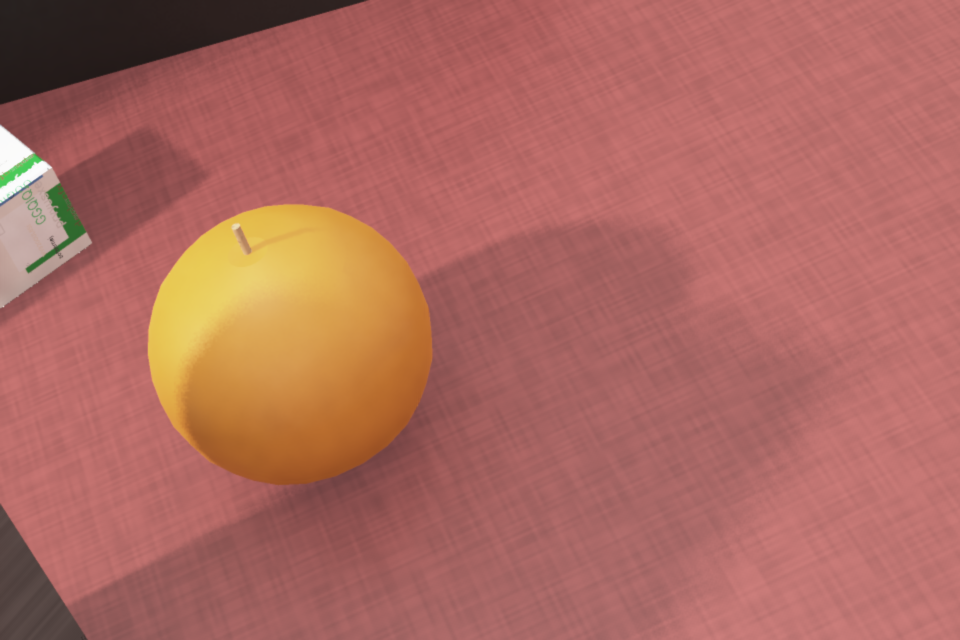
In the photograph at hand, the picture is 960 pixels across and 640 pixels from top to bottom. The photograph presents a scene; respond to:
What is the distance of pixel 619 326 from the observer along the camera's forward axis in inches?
27.84

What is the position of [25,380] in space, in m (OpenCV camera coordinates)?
(-0.150, 0.020, 0.764)

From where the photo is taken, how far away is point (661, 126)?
2.516 feet

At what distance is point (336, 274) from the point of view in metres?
0.651

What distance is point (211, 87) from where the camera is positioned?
850 mm

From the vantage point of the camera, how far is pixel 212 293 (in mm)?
652

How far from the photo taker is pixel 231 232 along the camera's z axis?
26.28 inches

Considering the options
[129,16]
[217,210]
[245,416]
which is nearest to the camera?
[245,416]

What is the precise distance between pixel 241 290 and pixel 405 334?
0.160 ft

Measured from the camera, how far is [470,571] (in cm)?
65.5

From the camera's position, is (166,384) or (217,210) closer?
(166,384)

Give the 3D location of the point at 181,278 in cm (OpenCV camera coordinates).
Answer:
(-8.6, -1.2, 66.4)

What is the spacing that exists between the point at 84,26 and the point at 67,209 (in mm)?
98

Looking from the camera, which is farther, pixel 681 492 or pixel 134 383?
pixel 134 383

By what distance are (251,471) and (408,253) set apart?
11.9 cm

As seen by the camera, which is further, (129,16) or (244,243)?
(129,16)

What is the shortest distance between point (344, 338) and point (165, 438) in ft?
0.347

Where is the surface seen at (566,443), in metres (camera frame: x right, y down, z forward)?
(0.025, 0.036, 0.679)

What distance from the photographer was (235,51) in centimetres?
86.2

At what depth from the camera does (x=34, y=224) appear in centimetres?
78.5

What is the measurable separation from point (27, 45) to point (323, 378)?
10.88 inches

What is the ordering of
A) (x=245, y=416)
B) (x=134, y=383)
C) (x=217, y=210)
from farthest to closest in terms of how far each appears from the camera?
(x=217, y=210)
(x=134, y=383)
(x=245, y=416)

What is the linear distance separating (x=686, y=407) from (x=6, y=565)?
0.203 meters
